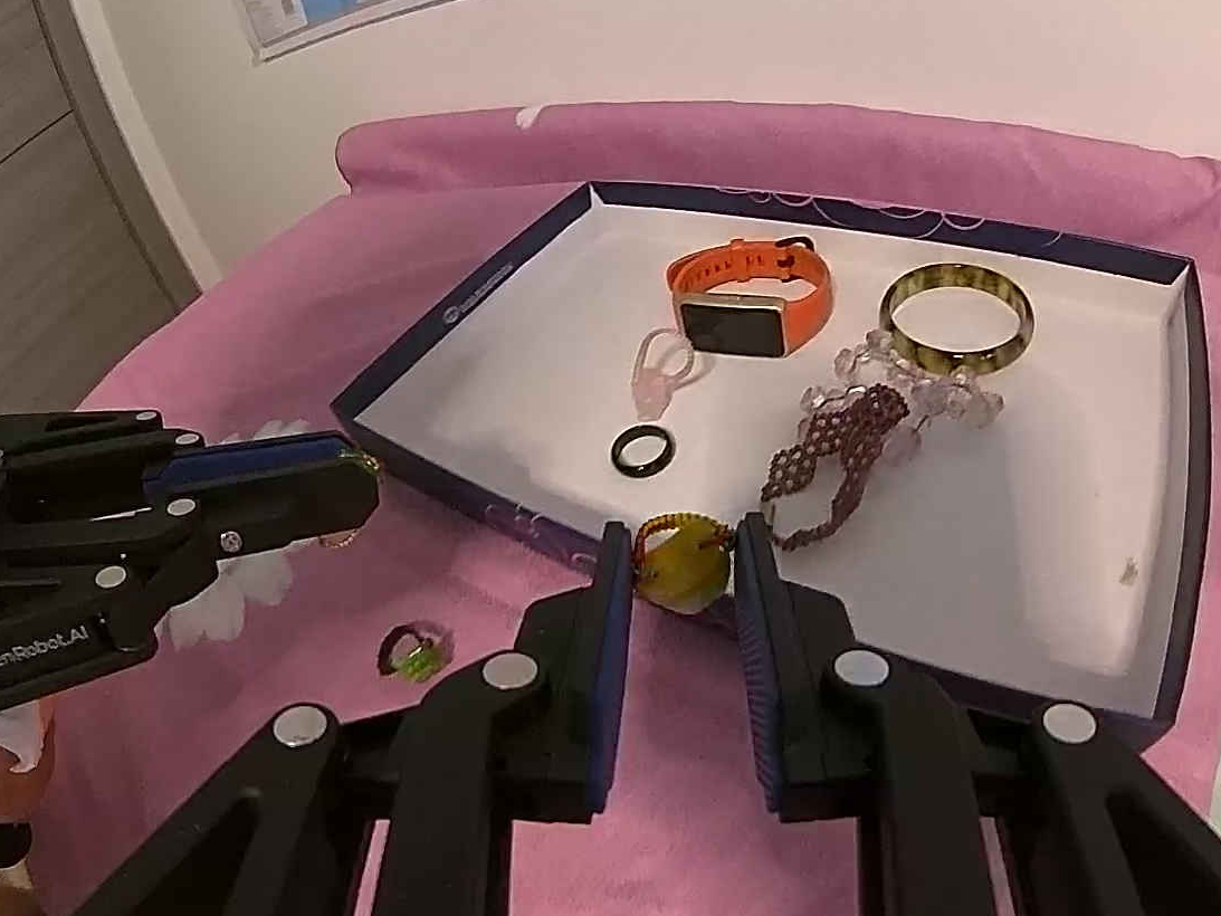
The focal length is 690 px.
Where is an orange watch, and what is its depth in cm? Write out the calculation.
Location: (721, 323)
Opposite edges: (673, 301), (832, 295)
Span in pixels = √((832 - 673)² + (301 - 295)²) = 159 px
Physical span ≈ 6.1 cm
Depth = focal length · physical span / span in pixels = 690 · 6.1 / 159 = 26.5 cm
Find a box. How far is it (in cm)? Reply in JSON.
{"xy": [1031, 555], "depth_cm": 17.5}
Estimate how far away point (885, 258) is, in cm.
28.3
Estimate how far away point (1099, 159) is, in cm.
26.7
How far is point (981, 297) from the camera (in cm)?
26.2
